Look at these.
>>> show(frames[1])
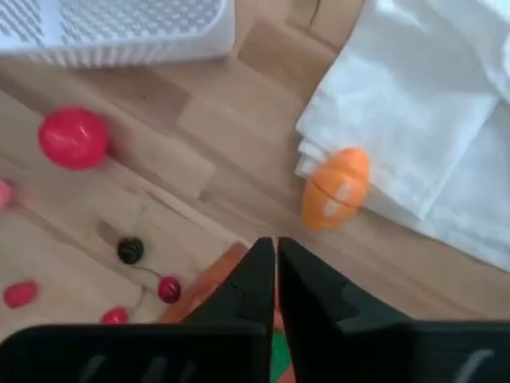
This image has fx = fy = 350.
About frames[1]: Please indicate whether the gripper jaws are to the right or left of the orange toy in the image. Left.
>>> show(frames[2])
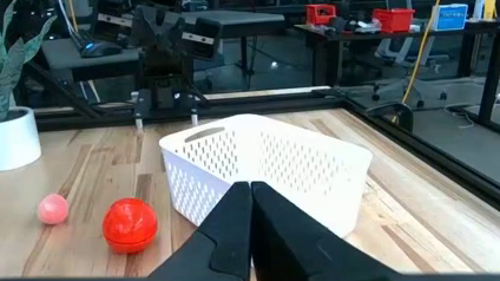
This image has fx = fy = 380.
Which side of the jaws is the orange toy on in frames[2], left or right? Left.
